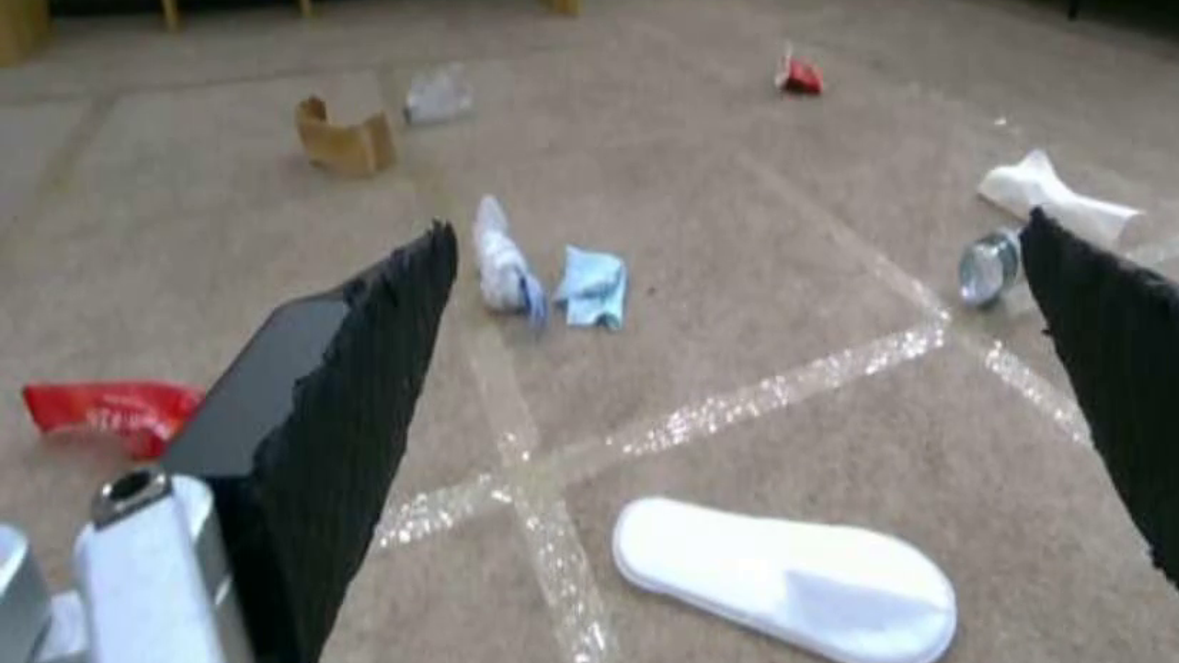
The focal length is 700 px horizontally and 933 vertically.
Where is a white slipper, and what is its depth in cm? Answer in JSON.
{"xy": [851, 595], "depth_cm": 53.0}
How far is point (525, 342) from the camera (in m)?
0.812
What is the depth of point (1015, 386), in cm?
76.9
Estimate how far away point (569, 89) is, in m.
1.566
